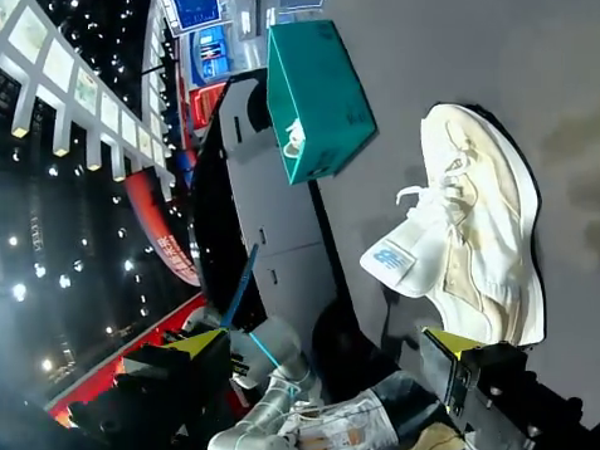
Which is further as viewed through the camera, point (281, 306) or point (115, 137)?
point (115, 137)

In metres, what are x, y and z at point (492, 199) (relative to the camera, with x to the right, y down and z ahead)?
(0.168, -0.025, 0.189)

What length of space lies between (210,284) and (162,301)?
3866 mm

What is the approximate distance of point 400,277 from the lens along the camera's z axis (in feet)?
0.651

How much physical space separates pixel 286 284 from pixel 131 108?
6.733 meters

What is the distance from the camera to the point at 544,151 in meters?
0.154

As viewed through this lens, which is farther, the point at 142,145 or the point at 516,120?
the point at 142,145

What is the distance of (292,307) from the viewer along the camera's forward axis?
2663 millimetres

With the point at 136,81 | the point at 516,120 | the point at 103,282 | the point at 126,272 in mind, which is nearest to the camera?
the point at 516,120

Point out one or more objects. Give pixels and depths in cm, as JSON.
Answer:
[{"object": "sneaker", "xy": [477, 238], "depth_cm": 19.4}]

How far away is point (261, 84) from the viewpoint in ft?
9.173

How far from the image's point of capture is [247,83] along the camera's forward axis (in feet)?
9.109

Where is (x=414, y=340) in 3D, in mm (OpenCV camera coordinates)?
(265, 270, 541)

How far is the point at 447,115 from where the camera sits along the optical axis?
8.41 inches

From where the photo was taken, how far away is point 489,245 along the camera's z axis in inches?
7.39

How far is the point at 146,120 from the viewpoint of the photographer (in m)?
6.124

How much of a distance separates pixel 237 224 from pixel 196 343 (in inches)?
106.30

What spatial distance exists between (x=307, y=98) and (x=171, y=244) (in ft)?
19.658
